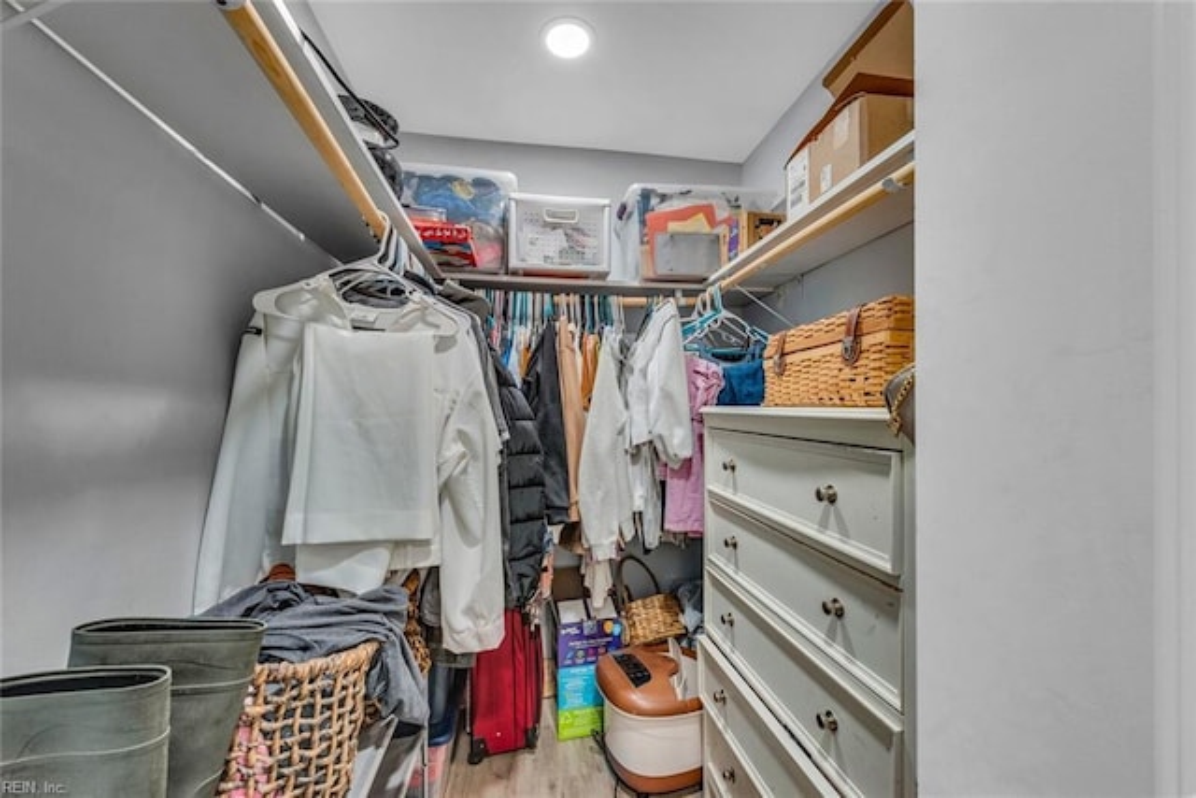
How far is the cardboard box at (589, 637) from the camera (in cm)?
178.5
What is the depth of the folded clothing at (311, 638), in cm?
71.2
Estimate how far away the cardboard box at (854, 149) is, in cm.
101.4
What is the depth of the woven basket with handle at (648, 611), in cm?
183.5
